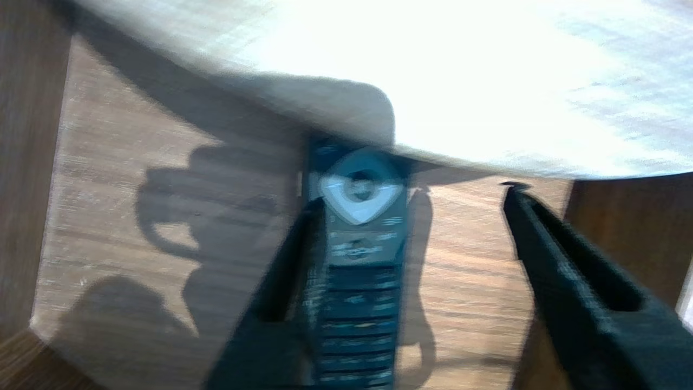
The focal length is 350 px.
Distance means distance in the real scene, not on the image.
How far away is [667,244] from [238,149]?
186 millimetres

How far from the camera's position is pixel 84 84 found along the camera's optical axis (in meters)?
0.151

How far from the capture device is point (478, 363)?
0.194m

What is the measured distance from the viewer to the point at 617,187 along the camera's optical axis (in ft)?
0.537

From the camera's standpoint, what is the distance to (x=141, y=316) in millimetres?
168

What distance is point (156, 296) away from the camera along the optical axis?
168 millimetres

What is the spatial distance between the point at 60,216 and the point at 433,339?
19.3cm

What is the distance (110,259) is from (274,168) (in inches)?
3.47

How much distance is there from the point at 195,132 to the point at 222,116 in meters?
0.014

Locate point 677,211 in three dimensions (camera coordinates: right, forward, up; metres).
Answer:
(0.131, 0.138, -0.006)

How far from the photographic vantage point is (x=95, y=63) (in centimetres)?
15.1

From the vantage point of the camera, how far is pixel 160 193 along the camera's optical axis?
16.1cm

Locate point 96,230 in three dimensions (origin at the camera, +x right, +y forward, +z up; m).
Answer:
(-0.117, 0.160, -0.015)

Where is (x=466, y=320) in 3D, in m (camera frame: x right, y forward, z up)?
(0.064, 0.190, -0.068)

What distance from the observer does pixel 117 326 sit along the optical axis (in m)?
0.167

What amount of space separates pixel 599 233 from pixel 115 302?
0.770 ft

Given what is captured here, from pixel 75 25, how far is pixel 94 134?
46 millimetres

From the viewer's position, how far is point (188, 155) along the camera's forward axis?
16.1cm
